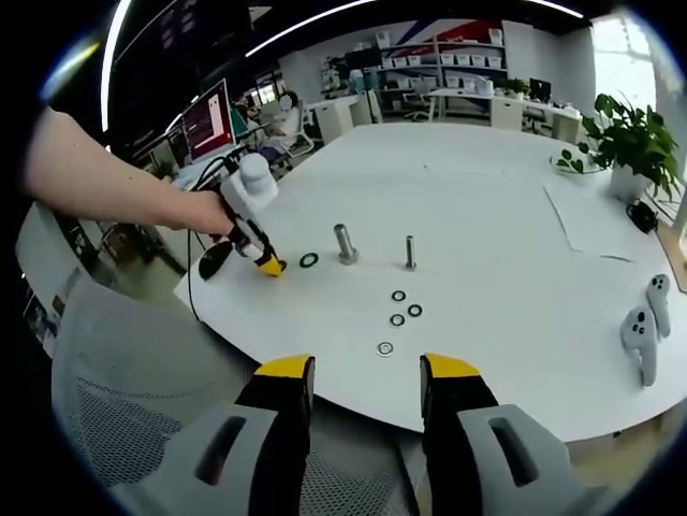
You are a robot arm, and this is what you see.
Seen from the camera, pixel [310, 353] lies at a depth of 27.2 centimeters.
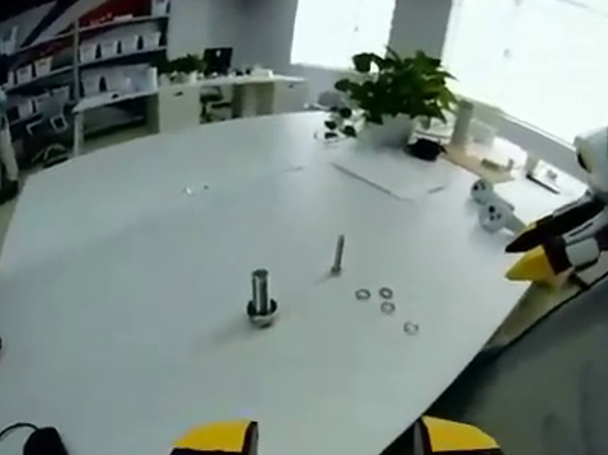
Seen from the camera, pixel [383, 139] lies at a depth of 104.5 centimeters.
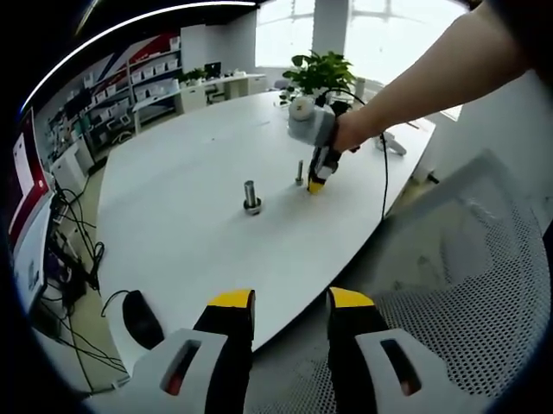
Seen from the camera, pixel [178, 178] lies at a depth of 43.5 centimeters.
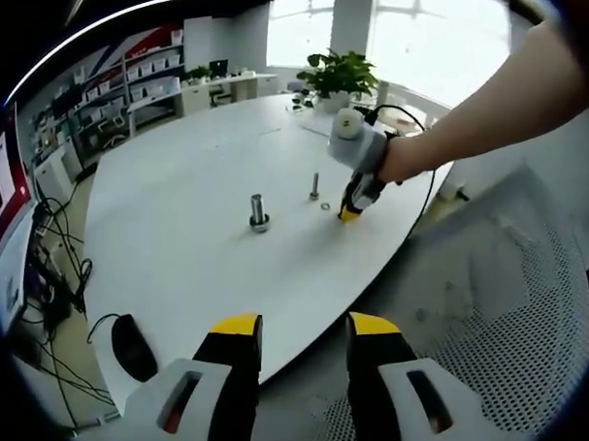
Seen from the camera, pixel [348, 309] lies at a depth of 26.6 centimeters.
